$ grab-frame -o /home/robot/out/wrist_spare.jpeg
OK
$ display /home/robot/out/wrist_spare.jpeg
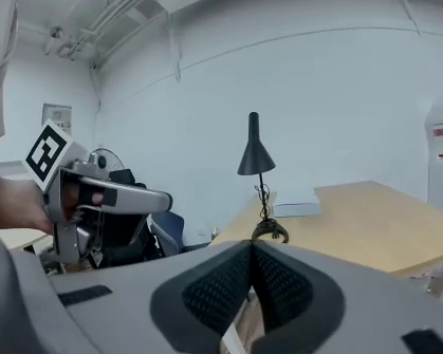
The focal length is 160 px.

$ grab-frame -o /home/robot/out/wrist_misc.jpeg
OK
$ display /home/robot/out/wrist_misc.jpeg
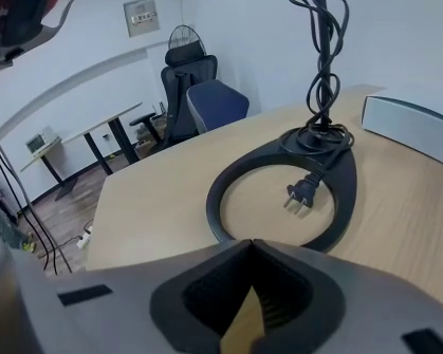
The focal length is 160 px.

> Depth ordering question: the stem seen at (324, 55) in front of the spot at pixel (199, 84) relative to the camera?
yes
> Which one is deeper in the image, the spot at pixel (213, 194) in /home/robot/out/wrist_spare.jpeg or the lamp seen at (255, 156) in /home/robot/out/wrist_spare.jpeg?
spot at pixel (213, 194) in /home/robot/out/wrist_spare.jpeg
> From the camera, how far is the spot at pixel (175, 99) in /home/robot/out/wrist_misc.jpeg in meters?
1.099
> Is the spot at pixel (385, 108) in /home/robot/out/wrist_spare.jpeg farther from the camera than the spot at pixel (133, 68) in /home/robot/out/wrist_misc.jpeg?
no
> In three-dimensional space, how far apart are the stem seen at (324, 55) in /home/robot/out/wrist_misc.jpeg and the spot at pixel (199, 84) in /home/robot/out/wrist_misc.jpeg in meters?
0.733
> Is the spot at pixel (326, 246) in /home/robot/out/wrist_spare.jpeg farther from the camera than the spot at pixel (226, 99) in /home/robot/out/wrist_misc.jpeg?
no
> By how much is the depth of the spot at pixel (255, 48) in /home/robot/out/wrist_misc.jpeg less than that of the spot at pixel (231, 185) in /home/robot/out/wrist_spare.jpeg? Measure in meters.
0.448
